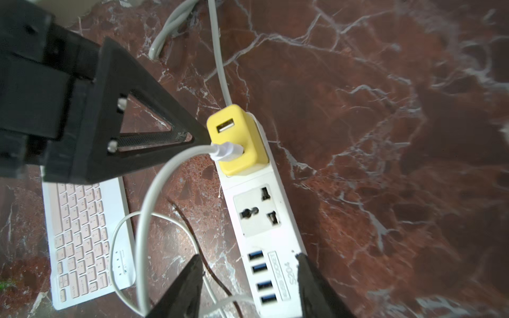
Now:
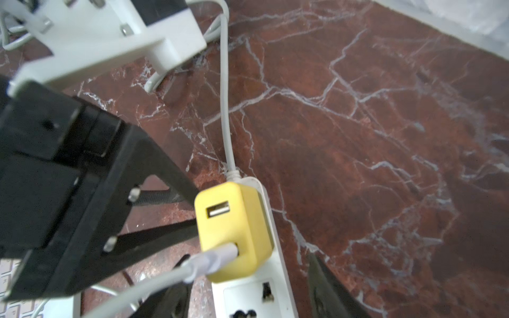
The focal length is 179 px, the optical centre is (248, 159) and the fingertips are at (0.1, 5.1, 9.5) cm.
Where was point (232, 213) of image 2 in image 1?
[236, 126]
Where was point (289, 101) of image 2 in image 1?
[277, 45]
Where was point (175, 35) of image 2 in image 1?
out of view
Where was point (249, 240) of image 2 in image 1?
[250, 142]
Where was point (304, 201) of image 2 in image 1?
[294, 130]
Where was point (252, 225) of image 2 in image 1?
[252, 134]
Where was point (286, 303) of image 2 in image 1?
[279, 198]
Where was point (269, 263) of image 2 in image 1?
[266, 173]
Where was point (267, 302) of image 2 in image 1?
[265, 200]
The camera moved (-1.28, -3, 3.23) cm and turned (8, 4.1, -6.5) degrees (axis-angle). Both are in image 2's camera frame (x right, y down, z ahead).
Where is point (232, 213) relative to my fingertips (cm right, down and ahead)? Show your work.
Match in image 1: (236, 126)
Lens distortion: small, but non-square pixels can throw off triangulation
Depth ≈ 8.3 cm
Right of the camera ≈ -0.8 cm
Down from the camera ≈ 2.3 cm
From the fingertips = (right, down, depth) - fingertips = (-0.8, 2.3, 8.3) - (0.1, 5.1, 9.5) = (-0.9, -2.8, -1.2) cm
Between the fingers? no
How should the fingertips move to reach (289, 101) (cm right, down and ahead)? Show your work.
Match in image 1: (277, 45)
Lens distortion: small, but non-square pixels can throw off triangulation
Depth ≈ 17.7 cm
Right of the camera ≈ 4.0 cm
Down from the camera ≈ -5.4 cm
From the fingertips = (right, down, depth) - fingertips = (4.0, -5.4, 17.7) - (0.1, 5.1, 9.5) = (3.9, -10.5, 8.2) cm
Between the fingers? no
